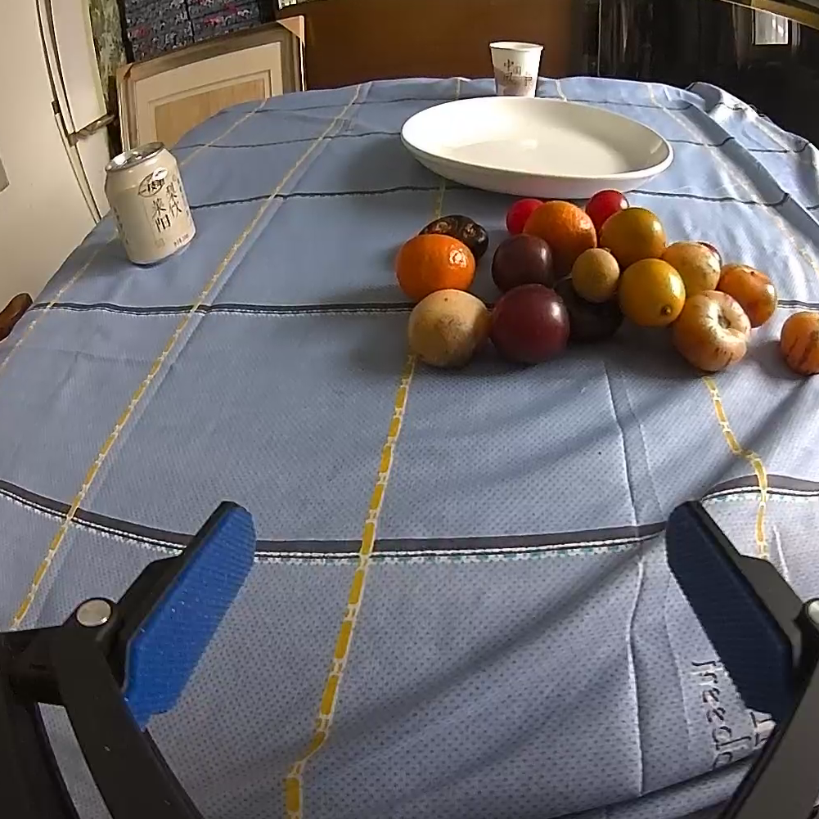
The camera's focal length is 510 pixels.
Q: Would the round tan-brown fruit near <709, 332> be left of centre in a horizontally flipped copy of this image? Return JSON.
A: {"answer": "yes"}
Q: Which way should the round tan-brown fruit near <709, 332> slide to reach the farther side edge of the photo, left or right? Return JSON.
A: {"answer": "left"}
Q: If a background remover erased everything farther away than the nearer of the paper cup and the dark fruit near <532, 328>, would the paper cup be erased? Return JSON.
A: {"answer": "yes"}
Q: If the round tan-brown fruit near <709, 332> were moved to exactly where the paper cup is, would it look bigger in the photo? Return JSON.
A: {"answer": "no"}
